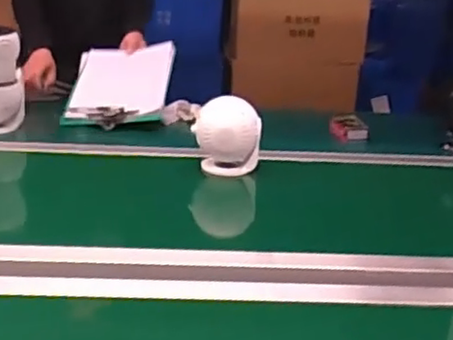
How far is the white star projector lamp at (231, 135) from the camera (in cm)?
115.8
